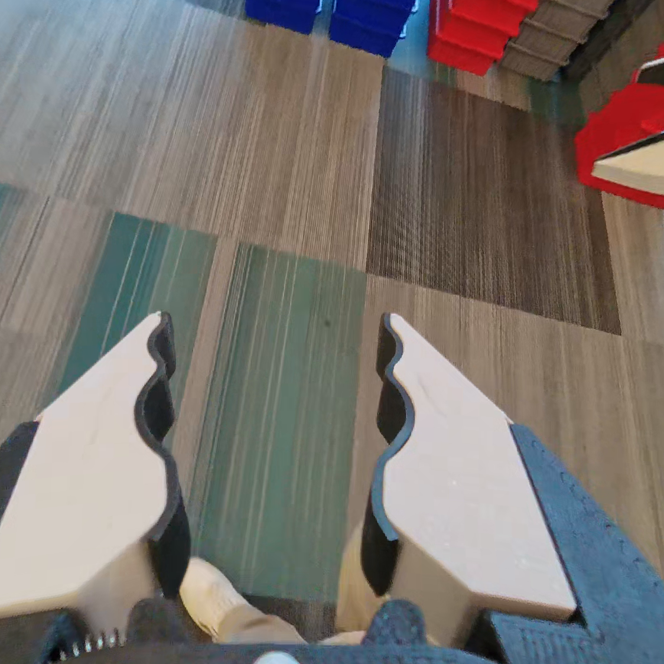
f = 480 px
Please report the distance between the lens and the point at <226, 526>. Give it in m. Somewhere near 1.086m.
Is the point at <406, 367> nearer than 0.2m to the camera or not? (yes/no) Yes
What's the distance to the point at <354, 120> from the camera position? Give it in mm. That's 1753mm.
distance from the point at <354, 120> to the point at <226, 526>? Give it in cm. Approximately 141.3cm.
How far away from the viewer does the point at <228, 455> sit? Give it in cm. Looks like 115.4cm.
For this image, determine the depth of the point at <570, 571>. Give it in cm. It's roughly 6.7cm from the lens.
